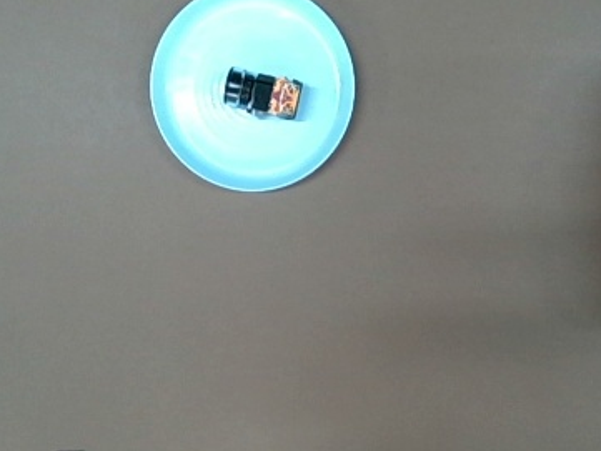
Prompt: For this image, determine the depth of the point at <516, 365>. (Unit: inches) Digits only.
Response: 24.4

Prompt: need distance the point at <90, 450> to the switch at <268, 97>
(Unit: inches) Digits only.
Response: 15.6

Prompt: Compute the norm of the vector from the point at <237, 385> to the point at <129, 178>. (Unit: inches) Digits only.
Response: 8.9

Prompt: Find the distance between the point at <463, 223> and the camera. (Unit: inches) Digits only.
Response: 23.9

